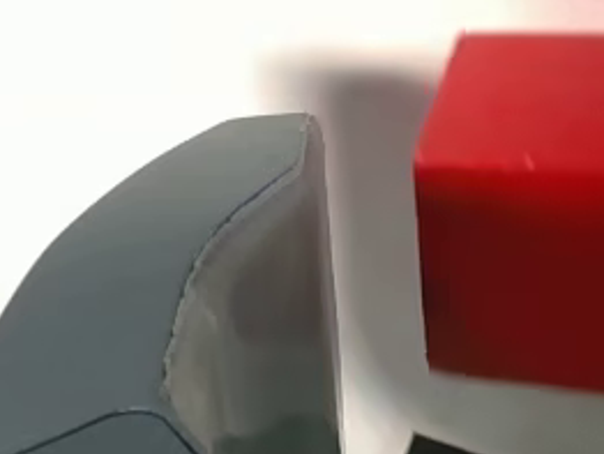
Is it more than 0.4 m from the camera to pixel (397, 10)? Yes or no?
no
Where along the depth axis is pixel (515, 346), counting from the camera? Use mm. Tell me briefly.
The depth of pixel (515, 346) is 123 mm.
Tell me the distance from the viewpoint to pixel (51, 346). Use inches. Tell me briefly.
Pixel (51, 346) appears at a camera distance of 3.3 in.
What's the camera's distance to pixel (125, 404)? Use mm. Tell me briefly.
Looking through the camera, pixel (125, 404) is about 76 mm away.
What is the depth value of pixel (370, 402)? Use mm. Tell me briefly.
The distance from the camera to pixel (370, 402) is 206 mm.
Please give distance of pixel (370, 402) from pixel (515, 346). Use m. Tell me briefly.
From pixel (370, 402) to pixel (515, 346) it is 0.087 m.
